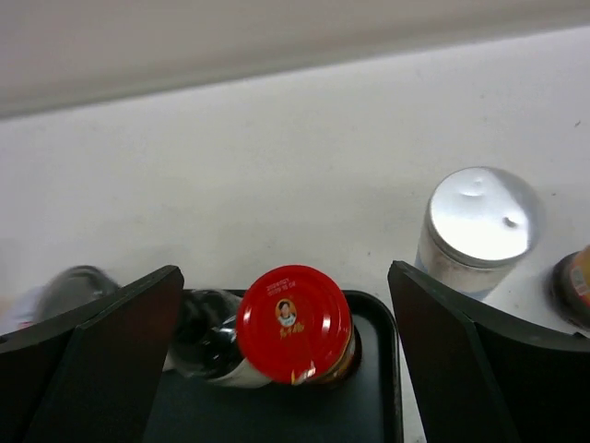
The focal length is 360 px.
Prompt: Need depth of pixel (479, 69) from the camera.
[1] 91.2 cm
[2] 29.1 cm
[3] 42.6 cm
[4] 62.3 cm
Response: [3]

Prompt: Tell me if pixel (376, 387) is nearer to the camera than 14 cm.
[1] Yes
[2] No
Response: [2]

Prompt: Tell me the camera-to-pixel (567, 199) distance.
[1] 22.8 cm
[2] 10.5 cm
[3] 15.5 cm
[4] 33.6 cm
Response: [4]

